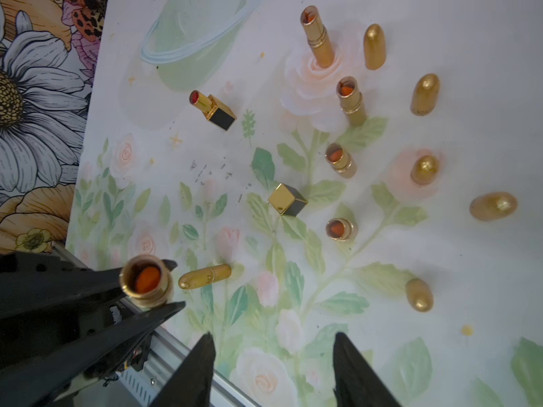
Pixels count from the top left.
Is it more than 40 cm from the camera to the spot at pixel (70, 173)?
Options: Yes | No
Yes
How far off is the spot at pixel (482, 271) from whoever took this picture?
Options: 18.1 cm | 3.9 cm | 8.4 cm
18.1 cm
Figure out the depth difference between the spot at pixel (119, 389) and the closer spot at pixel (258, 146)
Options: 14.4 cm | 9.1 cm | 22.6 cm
9.1 cm
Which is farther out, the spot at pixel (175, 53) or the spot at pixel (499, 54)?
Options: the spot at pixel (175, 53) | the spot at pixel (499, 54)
the spot at pixel (175, 53)
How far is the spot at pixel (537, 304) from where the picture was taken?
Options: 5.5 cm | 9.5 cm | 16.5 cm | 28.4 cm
16.5 cm
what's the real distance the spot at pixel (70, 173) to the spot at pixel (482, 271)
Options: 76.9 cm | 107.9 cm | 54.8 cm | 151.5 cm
76.9 cm
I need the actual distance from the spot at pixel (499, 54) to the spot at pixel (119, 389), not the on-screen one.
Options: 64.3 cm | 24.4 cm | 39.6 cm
64.3 cm
